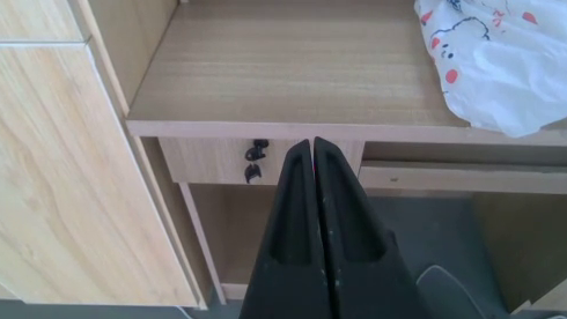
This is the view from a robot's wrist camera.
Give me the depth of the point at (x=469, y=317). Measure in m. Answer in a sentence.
Seen from the camera, the point at (x=469, y=317) lies at a depth of 1.011 metres.
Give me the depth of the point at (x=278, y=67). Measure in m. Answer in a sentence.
Seen from the camera, the point at (x=278, y=67) lies at a depth of 0.560 metres.
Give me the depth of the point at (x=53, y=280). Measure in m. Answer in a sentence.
Seen from the camera, the point at (x=53, y=280) lies at a depth of 0.818 metres.
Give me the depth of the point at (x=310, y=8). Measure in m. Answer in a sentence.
Seen from the camera, the point at (x=310, y=8) lies at a depth of 0.678 metres.
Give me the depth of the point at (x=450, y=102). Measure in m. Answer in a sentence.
Seen from the camera, the point at (x=450, y=102) lies at a depth of 0.469 metres.
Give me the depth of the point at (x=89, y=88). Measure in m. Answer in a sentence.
Seen from the camera, the point at (x=89, y=88) lies at a depth of 0.446 metres.
